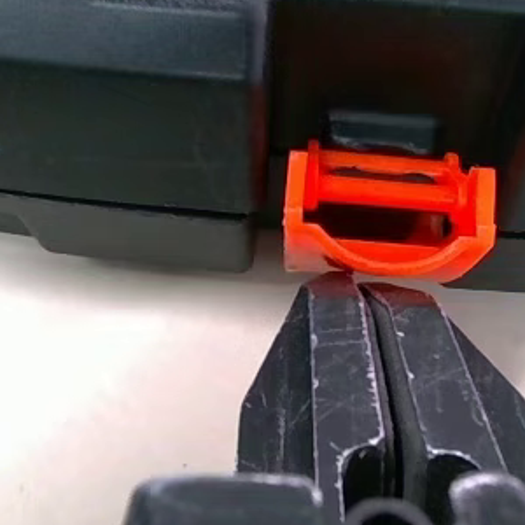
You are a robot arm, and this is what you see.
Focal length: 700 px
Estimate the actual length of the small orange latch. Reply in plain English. The estimated length of the small orange latch is 29 millimetres.
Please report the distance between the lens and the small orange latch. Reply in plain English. The small orange latch sits 96 millimetres from the camera.
